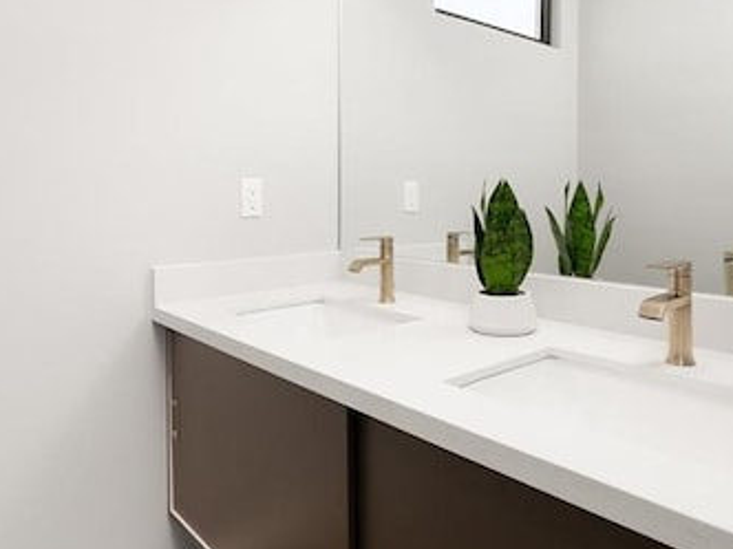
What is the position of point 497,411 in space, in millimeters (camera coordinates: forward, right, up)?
(802, 165, -166)

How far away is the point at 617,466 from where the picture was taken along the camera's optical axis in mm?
641

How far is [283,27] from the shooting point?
5.61 feet

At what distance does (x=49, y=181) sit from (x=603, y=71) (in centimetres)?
119

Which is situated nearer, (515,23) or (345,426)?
(345,426)

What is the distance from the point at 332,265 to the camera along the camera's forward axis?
6.26 feet

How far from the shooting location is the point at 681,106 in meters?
1.07

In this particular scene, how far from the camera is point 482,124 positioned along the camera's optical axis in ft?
4.74

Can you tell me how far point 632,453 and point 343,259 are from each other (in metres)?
1.32

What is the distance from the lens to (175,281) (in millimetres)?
1588

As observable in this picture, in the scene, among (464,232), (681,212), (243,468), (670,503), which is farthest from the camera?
(464,232)

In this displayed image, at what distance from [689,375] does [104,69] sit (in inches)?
52.6

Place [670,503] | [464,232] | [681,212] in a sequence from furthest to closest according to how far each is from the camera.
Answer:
[464,232] → [681,212] → [670,503]

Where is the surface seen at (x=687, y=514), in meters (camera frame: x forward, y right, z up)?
(0.55, 0.28, -0.20)

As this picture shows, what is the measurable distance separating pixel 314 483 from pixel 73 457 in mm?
732

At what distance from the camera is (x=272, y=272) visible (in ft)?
5.78

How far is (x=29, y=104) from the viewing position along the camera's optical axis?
4.39ft

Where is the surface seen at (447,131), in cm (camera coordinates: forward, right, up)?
(158, 21, 37)

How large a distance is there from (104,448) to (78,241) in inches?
19.3

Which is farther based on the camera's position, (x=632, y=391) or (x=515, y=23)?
(x=515, y=23)

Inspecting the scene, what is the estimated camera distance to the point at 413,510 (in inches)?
35.0

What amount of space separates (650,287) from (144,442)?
1216mm

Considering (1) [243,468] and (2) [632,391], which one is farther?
(1) [243,468]
